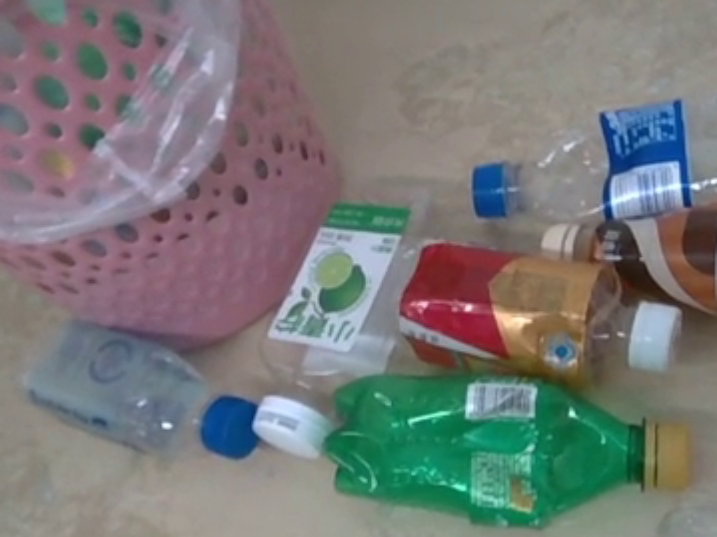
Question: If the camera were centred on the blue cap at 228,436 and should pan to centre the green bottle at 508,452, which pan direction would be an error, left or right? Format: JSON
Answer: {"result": "left"}

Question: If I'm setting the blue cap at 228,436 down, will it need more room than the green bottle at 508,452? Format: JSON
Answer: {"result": "no"}

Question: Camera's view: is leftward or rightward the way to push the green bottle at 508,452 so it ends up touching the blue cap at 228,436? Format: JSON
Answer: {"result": "leftward"}

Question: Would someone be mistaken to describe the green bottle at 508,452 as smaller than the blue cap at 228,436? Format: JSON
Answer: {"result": "yes"}

